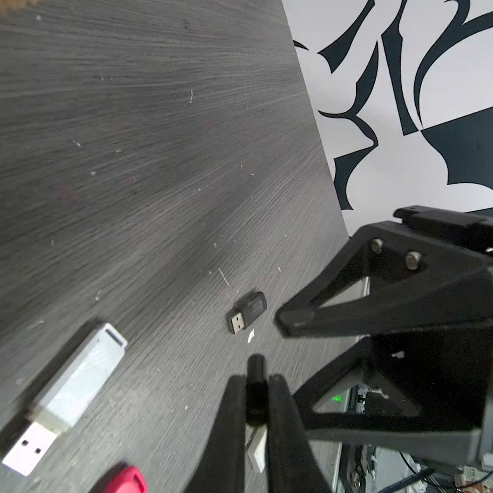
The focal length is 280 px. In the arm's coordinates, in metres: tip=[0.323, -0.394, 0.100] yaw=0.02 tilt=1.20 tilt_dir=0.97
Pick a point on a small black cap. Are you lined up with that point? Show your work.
Small black cap: at (254, 370)
Spot straight below the gripper: (116, 382)
Error right in the image ≈ -0.007 m, ignoring height (the point only appears right of the landing spot because of the viewpoint)
Error up in the image ≈ 0.007 m
Image right, in the arm's axes = (cos(yaw), sin(yaw)) = (cos(0.02), sin(0.02)) = (1.000, 0.020)
Image up, in the arm's axes = (-sin(yaw), cos(yaw)) = (-0.020, 1.000)
Move = error right × image right + error up × image up = -0.007 × (1.000, 0.020) + 0.007 × (-0.020, 1.000) = (-0.007, 0.007) m
Goal = tip + move = (0.323, -0.394) + (-0.007, 0.007) = (0.316, -0.387) m
Distance to move = √((-0.007)² + 0.007²) = 0.010 m
Lined up (within 0.02 m)? 0.010 < 0.02, so yes
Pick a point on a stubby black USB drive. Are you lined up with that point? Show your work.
Stubby black USB drive: at (248, 317)
Spot straight below the gripper: (116, 382)
Error right in the image ≈ 0.104 m
Error up in the image ≈ 0.040 m
Image right, in the arm's axes = (cos(yaw), sin(yaw)) = (cos(0.02), sin(0.02)) = (1.000, 0.020)
Image up, in the arm's axes = (-sin(yaw), cos(yaw)) = (-0.020, 1.000)
Move = error right × image right + error up × image up = 0.104 × (1.000, 0.020) + 0.040 × (-0.020, 1.000) = (0.103, 0.042) m
Goal = tip + move = (0.323, -0.394) + (0.103, 0.042) = (0.426, -0.352) m
Distance to move = √(0.103² + 0.042²) = 0.111 m
Lined up (within 0.02 m)? 0.111 ≥ 0.02, so no
